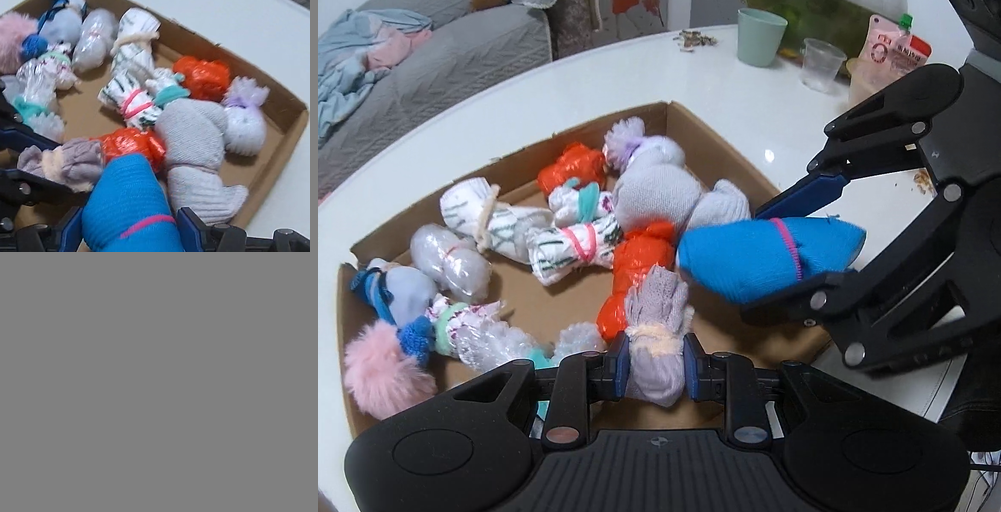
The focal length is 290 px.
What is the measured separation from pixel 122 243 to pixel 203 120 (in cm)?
10.3

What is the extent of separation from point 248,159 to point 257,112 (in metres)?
0.039

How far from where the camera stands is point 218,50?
240 millimetres

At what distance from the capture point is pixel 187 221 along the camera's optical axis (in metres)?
0.111

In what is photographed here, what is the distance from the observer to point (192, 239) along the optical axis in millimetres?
101

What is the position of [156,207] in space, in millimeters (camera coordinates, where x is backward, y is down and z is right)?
(-119, 34, 1)

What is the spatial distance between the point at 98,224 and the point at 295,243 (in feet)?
0.255

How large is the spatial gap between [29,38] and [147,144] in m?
0.150

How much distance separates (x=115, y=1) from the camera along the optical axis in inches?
10.69

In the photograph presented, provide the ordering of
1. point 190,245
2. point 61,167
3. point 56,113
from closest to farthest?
point 190,245 → point 61,167 → point 56,113

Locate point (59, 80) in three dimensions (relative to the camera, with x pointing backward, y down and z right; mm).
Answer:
(-230, -39, -79)

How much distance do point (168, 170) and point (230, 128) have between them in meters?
0.057

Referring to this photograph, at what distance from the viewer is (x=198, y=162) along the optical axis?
177 mm

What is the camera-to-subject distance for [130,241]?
4.26 inches

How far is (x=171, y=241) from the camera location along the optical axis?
0.371 ft

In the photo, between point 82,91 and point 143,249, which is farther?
point 82,91

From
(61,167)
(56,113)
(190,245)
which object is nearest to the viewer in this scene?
(190,245)

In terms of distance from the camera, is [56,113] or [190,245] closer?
[190,245]

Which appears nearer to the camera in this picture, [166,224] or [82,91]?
[166,224]

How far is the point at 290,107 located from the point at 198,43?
0.098 m

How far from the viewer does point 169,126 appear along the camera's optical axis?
18.7 cm

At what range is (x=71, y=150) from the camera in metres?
0.162

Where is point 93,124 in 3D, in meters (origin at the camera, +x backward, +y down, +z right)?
(-0.230, -0.002, -0.049)
